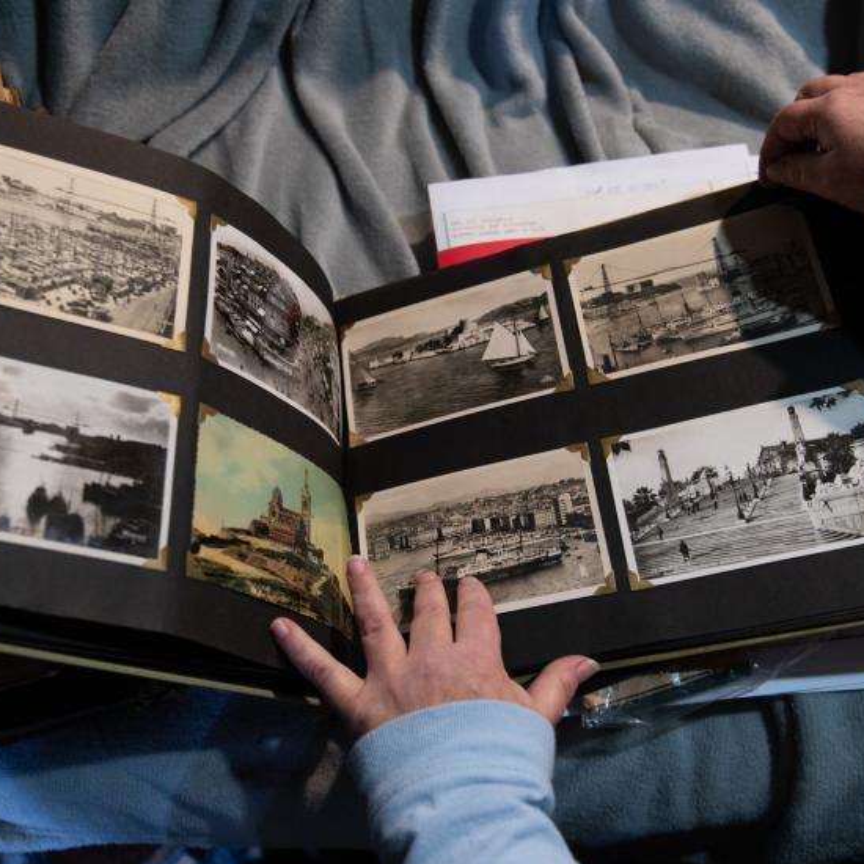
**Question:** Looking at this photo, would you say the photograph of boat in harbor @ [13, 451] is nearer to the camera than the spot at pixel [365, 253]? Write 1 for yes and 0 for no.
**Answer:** 1

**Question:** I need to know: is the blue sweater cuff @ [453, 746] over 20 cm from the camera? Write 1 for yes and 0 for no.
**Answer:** 1

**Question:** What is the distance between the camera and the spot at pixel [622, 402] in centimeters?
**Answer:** 58.8

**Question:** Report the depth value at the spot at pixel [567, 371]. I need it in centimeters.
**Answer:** 60.1

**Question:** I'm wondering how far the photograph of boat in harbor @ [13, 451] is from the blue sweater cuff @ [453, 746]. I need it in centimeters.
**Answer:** 23.4

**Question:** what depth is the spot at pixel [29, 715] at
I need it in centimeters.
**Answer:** 60.0

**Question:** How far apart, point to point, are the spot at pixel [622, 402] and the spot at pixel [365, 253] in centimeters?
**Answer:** 24.3

